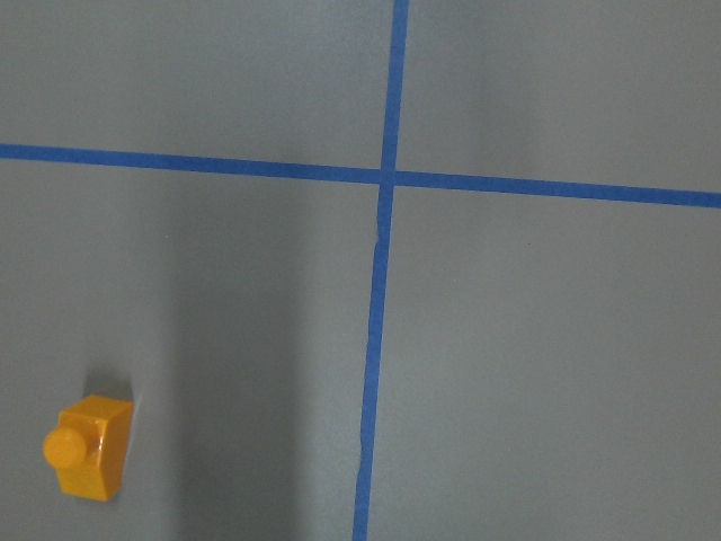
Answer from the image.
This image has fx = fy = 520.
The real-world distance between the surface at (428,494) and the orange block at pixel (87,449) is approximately twenty-three centimetres.
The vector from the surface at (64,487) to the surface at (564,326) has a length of thirty-five centimetres.
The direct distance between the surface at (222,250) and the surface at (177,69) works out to thirteen centimetres.
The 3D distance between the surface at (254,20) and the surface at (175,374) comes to twenty-five centimetres.
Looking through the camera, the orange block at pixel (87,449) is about thirty-three centimetres away.
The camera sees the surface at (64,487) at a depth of thirty-four centimetres.
